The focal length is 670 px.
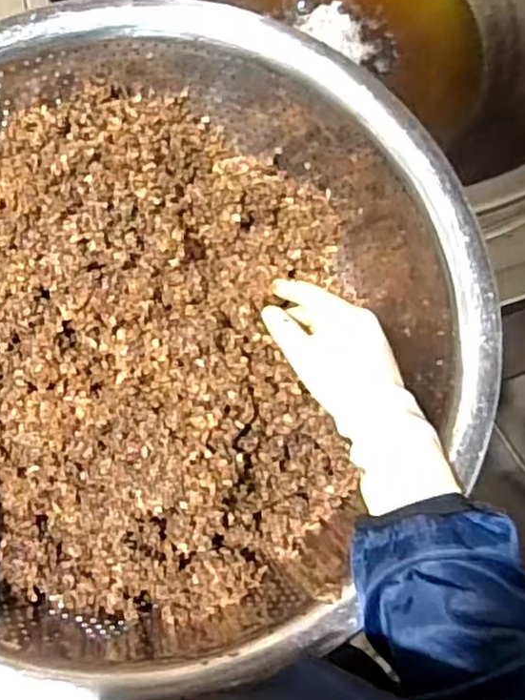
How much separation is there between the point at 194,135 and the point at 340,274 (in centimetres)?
20.2

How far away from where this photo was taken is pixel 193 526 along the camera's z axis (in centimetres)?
52.6

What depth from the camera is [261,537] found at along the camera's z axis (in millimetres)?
592

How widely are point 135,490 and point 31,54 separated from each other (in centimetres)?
39.6

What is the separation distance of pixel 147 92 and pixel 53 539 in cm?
43.0

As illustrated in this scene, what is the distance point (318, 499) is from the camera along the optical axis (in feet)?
1.948

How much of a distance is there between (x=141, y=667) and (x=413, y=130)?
1.629ft

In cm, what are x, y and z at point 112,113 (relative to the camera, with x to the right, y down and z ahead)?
(-14.6, -22.5, 62.5)

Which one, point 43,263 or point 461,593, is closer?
point 461,593

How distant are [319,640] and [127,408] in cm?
22.1

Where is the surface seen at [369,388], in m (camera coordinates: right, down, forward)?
(0.068, 0.026, 0.469)

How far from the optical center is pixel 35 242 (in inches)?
22.12

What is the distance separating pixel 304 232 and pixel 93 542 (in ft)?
1.157

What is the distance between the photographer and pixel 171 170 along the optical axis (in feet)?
2.033

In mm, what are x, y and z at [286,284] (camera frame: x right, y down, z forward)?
(15, -52, 548)

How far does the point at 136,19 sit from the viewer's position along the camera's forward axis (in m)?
0.587

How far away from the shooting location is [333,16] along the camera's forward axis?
103.7 cm

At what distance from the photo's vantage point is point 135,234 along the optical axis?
57.1 centimetres

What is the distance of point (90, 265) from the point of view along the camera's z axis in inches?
21.34
